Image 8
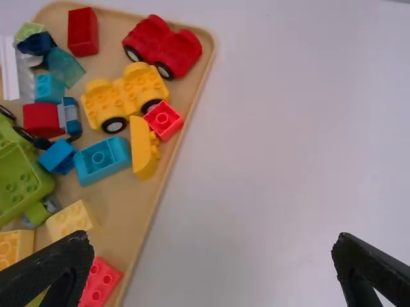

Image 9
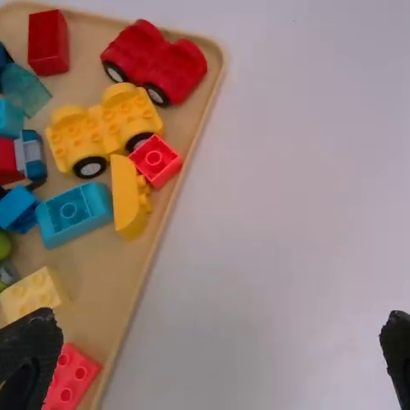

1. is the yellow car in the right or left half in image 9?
left
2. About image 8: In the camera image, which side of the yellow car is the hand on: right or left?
right
